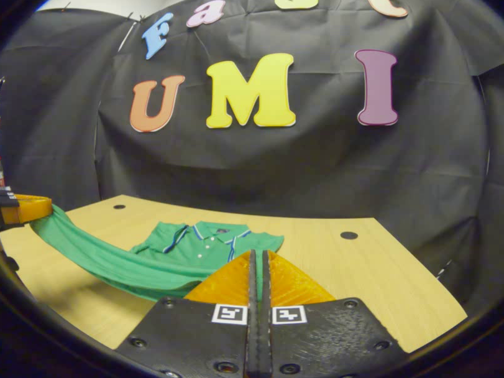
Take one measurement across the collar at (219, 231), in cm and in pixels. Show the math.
Actual span: about 14.3 cm
Edges: (193, 230), (247, 234)
Span in pixels = sqrt((247 - 193)^2 + (234 - 230)^2) = 54 px
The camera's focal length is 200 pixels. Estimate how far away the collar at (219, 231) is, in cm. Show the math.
Distance from the camera = focal length * actual span / span in pixels = 200 * 14.3 / 54 = 53.0 cm
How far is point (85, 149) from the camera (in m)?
0.772
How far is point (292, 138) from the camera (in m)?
0.661
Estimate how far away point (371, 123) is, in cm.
58.4
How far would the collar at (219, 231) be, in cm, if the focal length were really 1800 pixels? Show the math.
Distance from the camera = focal length * actual span / span in pixels = 1800 * 14.3 / 54 = 476.7 cm
